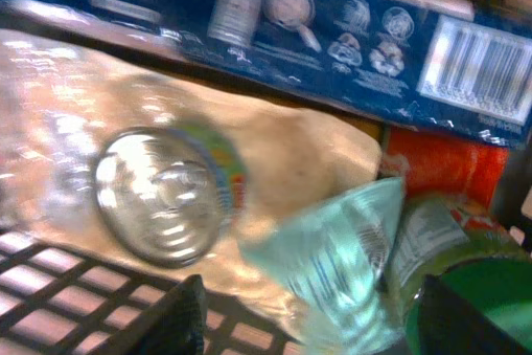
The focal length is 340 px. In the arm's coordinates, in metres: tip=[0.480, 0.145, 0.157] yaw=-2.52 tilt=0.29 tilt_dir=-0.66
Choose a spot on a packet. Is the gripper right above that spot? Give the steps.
Packet: at (322, 256)
Where the gripper would land: (325, 222)
Gap right in the picture ≈ -0.001 m
Gap up in the picture ≈ -0.014 m
Picture right, in the arm's axes = (cos(yaw), sin(yaw)) = (cos(-2.52), sin(-2.52)) = (-0.813, -0.582)
Picture up, in the arm's axes = (-sin(yaw), cos(yaw)) = (0.582, -0.813)
Move = gap right × picture right + gap up × picture up = -0.001 × (-0.813, -0.582) + (-0.014) × (0.582, -0.813) = (-0.007, 0.012) m
Target = tip + move = (0.480, 0.145) + (-0.007, 0.012) = (0.473, 0.157) m
Length of the move = √((-0.007)² + 0.012²) = 0.014 m
Lined up (within 0.02 m)? 0.014 < 0.02, so yes
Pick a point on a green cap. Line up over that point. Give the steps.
Green cap: at (506, 287)
Where the gripper would land: (325, 222)
Gap right in the picture ≈ 0.068 m
Gap up in the picture ≈ -0.012 m
Picture right, in the arm's axes = (cos(yaw), sin(yaw)) = (cos(-2.52), sin(-2.52)) = (-0.813, -0.582)
Picture up, in the arm's axes = (-sin(yaw), cos(yaw)) = (0.582, -0.813)
Move = gap right × picture right + gap up × picture up = 0.068 × (-0.813, -0.582) + (-0.012) × (0.582, -0.813) = (-0.062, -0.030) m
Target = tip + move = (0.480, 0.145) + (-0.062, -0.030) = (0.418, 0.115) m
Length of the move = √((-0.062)² + (-0.030)²) = 0.069 m
Lined up before moving (within 0.02 m)? 0.069 ≥ 0.02, so no
